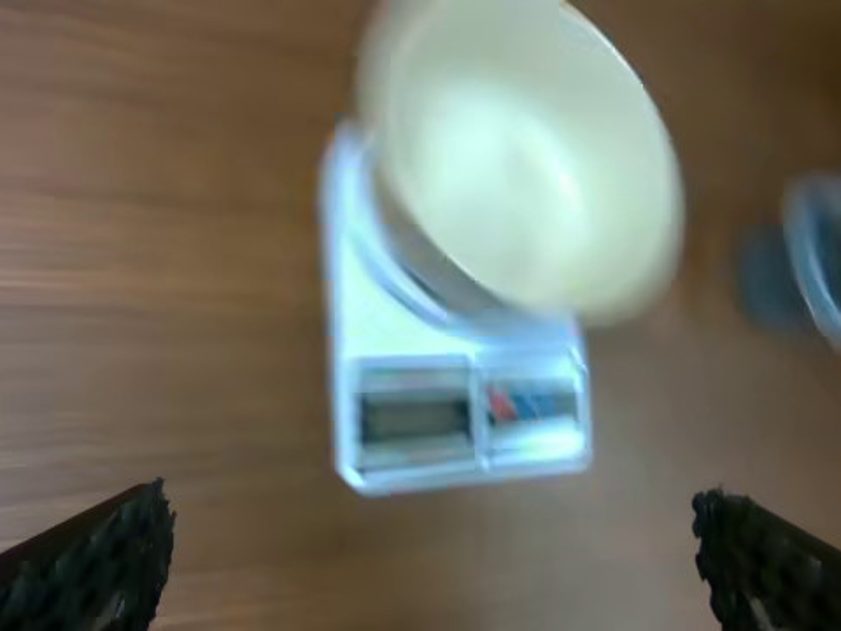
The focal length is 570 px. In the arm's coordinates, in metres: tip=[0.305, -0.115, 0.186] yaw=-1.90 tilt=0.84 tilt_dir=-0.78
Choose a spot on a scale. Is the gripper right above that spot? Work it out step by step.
Scale: at (459, 393)
Going straight down, the gripper lands at: (260, 491)
Offset right in the image ~ 0.096 m
Offset up in the image ~ 0.051 m
Image right, in the arm's axes = (cos(yaw), sin(yaw)) = (cos(-1.90), sin(-1.90)) = (-0.323, -0.946)
Image up, in the arm's axes = (-sin(yaw), cos(yaw)) = (0.946, -0.323)
Move = offset right * image right + offset up * image up = 0.096 * (-0.323, -0.946) + 0.051 * (0.946, -0.323) = (0.017, -0.107) m
Target = tip + move = (0.305, -0.115) + (0.017, -0.107) = (0.322, -0.222) m
Length of the move = sqrt(0.017**2 + (-0.107)**2) = 0.108 m
Lined up (within 0.02 m)? 0.108 >= 0.02, so no
